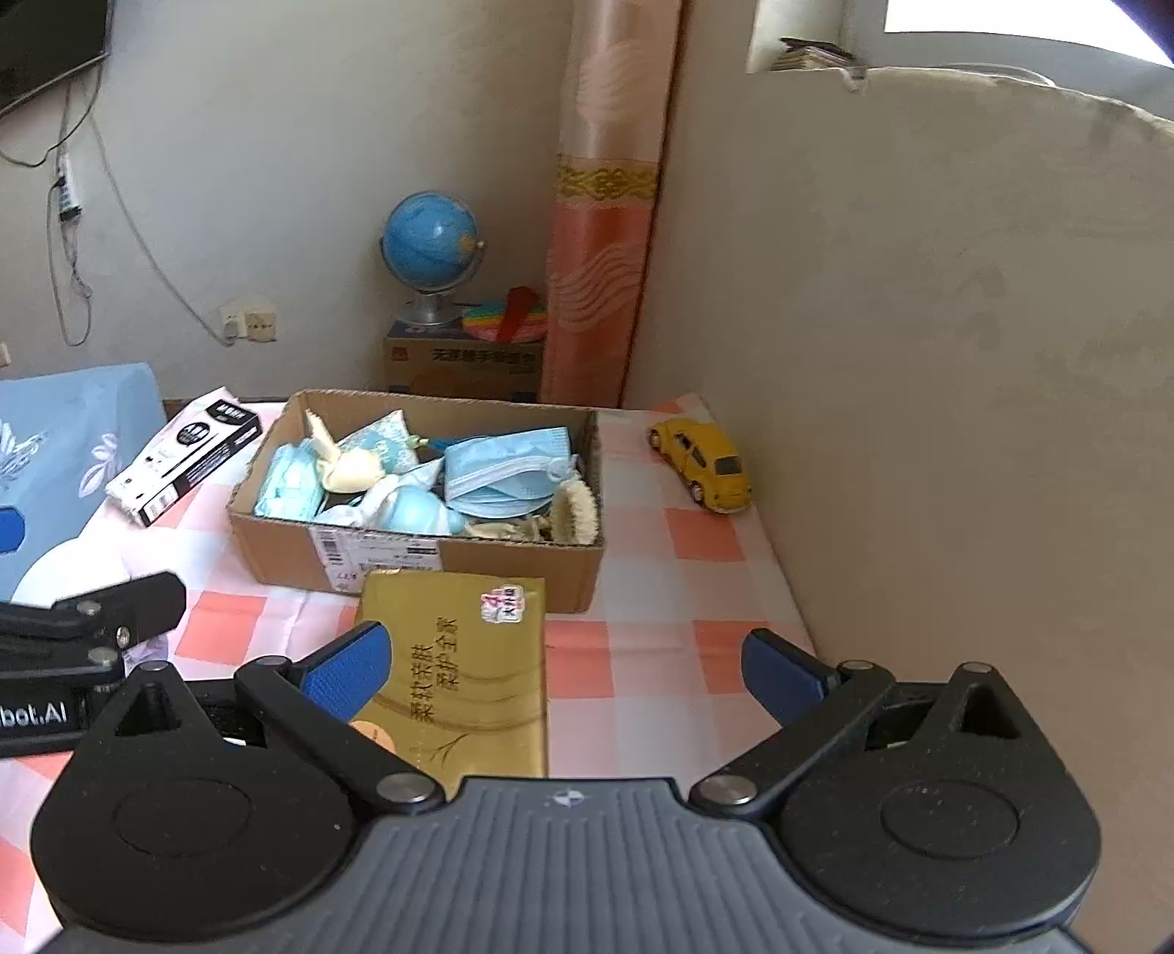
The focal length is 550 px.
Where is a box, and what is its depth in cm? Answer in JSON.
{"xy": [283, 551], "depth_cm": 29.9}
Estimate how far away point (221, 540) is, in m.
0.35
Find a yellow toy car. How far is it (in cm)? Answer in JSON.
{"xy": [703, 455], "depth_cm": 42.9}
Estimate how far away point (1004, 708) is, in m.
0.06
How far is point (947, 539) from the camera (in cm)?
22.3
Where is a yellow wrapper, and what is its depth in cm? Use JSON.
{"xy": [462, 700], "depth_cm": 22.2}
